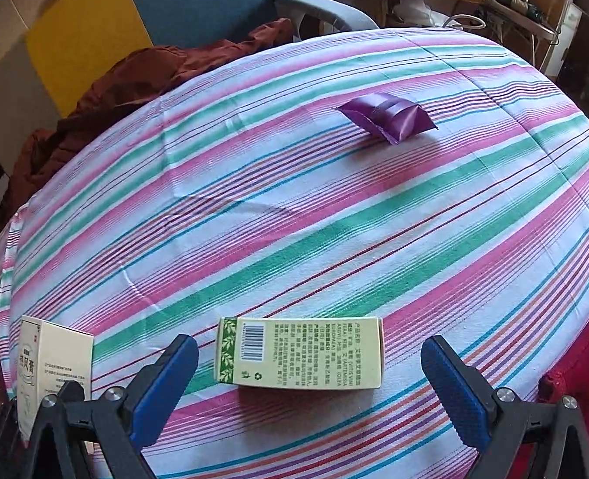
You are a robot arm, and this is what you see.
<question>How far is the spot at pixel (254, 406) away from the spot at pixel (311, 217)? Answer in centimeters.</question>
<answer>About 11.5 centimeters</answer>
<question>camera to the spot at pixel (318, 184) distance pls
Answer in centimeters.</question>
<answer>About 17.8 centimeters</answer>
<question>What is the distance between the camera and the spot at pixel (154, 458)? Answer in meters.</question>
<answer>About 0.108 meters</answer>
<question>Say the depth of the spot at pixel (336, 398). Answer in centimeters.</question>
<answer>About 11.6 centimeters</answer>
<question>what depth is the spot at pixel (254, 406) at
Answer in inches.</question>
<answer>About 4.7 inches</answer>
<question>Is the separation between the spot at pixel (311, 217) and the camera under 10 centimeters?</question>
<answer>No</answer>
